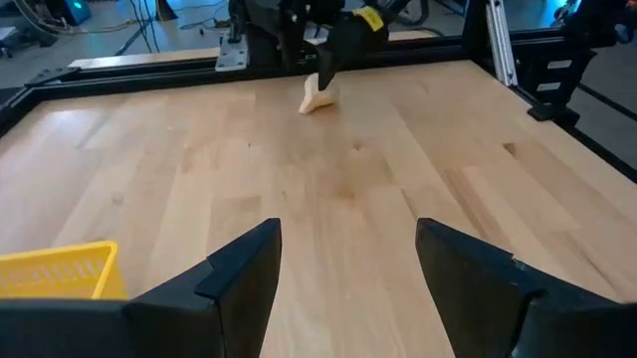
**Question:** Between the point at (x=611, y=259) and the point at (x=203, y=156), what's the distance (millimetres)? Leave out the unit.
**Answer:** 401

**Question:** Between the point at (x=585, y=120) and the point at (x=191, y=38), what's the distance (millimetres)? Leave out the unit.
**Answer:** 3316

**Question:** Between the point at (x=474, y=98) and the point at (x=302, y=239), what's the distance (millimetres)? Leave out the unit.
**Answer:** 342

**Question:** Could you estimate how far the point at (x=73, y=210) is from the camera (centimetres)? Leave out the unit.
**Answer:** 31.9

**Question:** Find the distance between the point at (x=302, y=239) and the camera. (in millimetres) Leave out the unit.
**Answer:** 282

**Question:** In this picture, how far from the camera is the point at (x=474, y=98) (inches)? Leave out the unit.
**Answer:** 18.1

